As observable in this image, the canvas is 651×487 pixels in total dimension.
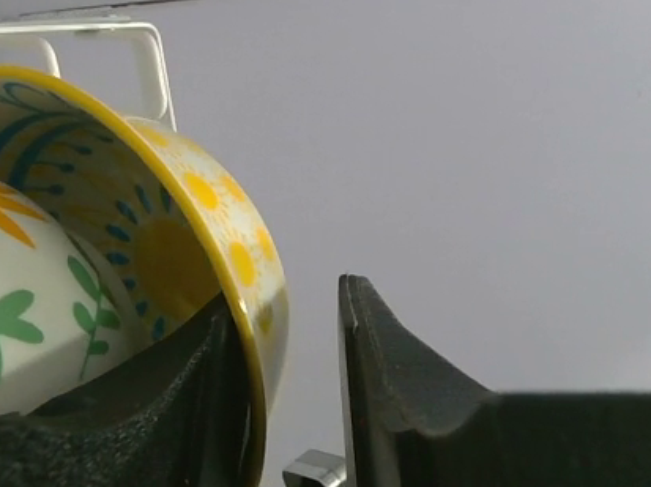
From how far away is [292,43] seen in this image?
57.4 cm

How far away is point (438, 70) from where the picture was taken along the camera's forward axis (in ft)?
1.924

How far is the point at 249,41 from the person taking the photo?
0.571 metres

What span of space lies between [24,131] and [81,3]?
465mm

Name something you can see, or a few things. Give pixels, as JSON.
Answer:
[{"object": "yellow bowl", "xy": [180, 219]}]

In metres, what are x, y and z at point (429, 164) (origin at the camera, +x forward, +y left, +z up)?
(0.593, -0.100, 0.076)

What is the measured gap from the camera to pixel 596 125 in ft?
1.974

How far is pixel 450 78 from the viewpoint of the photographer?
1.928ft

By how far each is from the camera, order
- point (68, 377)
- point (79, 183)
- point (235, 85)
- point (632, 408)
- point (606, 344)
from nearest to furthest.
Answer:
point (632, 408)
point (68, 377)
point (79, 183)
point (235, 85)
point (606, 344)

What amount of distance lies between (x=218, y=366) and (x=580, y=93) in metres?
0.589

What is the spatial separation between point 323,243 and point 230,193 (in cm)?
45.8

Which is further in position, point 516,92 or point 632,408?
point 516,92

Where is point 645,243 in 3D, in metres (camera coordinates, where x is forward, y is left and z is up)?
(0.613, -0.319, 0.000)

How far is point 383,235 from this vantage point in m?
0.597

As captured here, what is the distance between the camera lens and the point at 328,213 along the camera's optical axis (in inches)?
23.30

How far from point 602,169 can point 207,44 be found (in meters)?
0.403

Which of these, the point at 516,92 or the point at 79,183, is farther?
the point at 516,92

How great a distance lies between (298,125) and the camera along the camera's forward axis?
58.2cm
